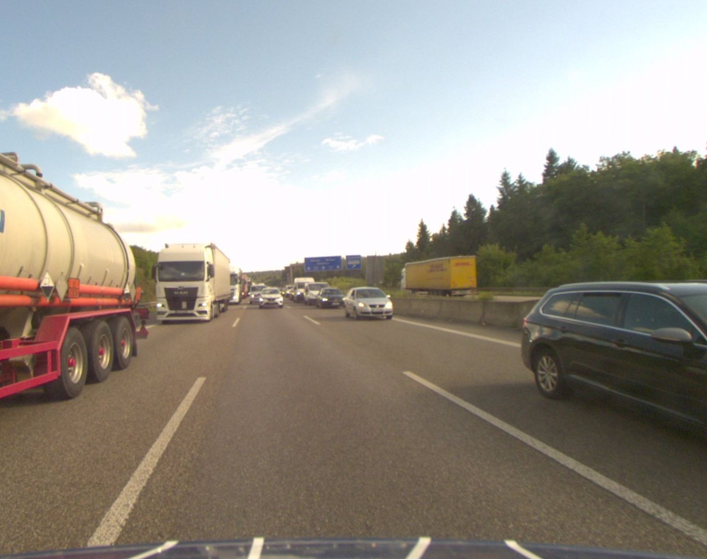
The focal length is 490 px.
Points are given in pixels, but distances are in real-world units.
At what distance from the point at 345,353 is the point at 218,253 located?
50.2ft

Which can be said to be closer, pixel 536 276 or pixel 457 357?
pixel 457 357

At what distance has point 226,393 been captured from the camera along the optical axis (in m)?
7.56

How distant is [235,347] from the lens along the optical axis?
532 inches

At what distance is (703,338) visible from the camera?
5867 millimetres

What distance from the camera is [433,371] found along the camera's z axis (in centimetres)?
962

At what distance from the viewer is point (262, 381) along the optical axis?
28.1ft

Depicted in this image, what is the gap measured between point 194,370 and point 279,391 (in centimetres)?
291

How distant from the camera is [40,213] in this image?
6.52 metres

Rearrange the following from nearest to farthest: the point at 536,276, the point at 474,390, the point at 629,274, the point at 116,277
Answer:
the point at 474,390 < the point at 116,277 < the point at 629,274 < the point at 536,276

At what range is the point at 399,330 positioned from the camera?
59.5 ft

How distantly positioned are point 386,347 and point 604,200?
82001 mm

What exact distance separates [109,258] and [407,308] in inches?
740

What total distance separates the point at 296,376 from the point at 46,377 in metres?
4.48

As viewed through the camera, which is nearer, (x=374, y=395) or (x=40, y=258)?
(x=40, y=258)

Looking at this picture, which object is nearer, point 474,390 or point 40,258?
point 40,258

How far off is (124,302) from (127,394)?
2.44 metres

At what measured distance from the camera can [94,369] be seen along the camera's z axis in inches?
286

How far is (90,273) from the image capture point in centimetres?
774

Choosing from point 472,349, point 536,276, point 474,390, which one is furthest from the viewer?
point 536,276

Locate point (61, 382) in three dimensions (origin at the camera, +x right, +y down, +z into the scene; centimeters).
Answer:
(-402, 142, 605)

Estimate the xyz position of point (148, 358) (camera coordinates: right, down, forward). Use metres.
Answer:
(-5.12, 1.97, 11.33)

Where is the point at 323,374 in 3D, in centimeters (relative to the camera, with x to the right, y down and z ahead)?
(-66, 178, 921)
